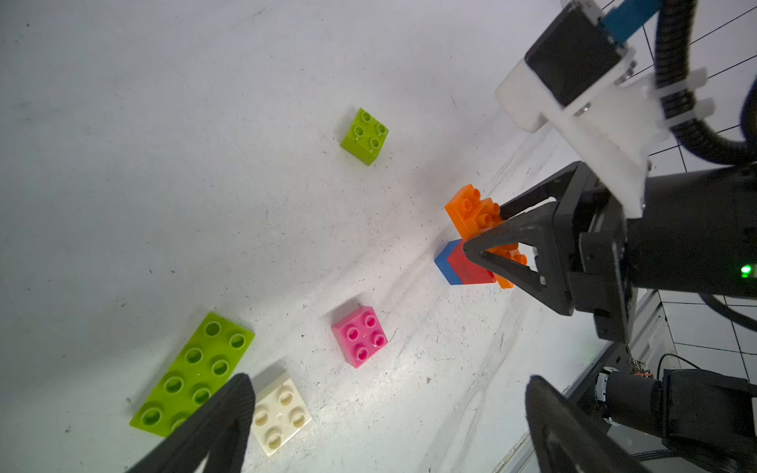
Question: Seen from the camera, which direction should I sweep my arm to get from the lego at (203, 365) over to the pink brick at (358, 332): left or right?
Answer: right

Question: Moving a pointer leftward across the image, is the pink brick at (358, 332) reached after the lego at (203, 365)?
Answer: no

